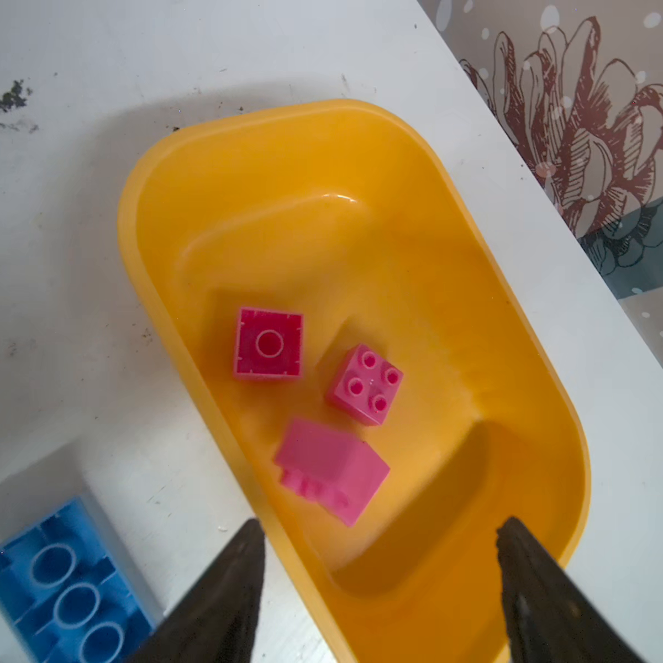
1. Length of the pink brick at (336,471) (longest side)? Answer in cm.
I'd put the pink brick at (336,471) at 4.9 cm.
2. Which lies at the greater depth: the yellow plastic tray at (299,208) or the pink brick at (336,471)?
The yellow plastic tray lies farther out.
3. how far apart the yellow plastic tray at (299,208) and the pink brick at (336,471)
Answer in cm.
Looks like 14.6 cm.
